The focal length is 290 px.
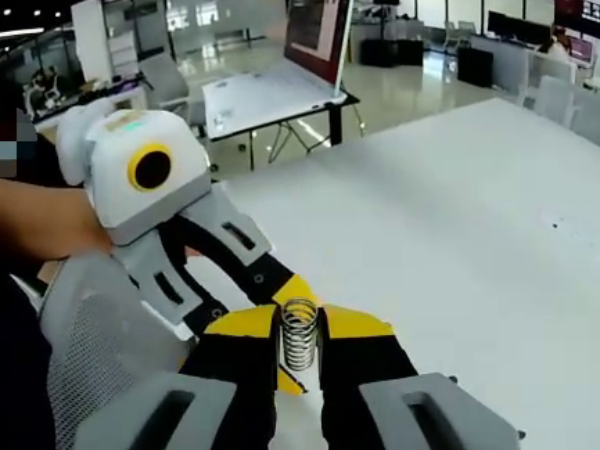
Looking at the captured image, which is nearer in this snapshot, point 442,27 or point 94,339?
point 94,339

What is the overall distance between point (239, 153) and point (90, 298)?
7.583 ft

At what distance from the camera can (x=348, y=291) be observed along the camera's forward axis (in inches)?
14.80

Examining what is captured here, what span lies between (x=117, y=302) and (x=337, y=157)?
0.529m

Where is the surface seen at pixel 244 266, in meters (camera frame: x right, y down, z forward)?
(-0.031, 0.024, 0.164)

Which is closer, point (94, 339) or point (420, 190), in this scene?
point (94, 339)

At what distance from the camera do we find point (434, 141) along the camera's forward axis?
0.668 m

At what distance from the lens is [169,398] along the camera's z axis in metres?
0.056

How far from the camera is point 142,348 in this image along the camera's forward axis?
0.272 metres

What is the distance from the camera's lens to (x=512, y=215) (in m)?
0.438

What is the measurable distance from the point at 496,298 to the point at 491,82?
4.818 meters

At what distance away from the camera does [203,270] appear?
42.2cm

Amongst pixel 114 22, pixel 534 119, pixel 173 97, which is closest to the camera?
pixel 534 119

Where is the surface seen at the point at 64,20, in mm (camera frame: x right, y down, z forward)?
(-4299, -3485, 2988)

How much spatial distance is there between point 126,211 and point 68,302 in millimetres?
164

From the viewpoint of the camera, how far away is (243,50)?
4297 millimetres

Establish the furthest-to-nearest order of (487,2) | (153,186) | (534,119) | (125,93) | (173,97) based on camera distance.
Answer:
(487,2) > (173,97) > (125,93) > (534,119) > (153,186)

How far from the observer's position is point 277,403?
0.883 feet

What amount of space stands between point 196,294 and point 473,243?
1.361 ft

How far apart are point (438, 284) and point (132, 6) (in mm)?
6052

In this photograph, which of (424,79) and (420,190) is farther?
(424,79)

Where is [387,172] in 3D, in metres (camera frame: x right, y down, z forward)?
(0.181, -0.105, 0.581)

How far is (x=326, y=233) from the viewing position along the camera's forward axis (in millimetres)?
463
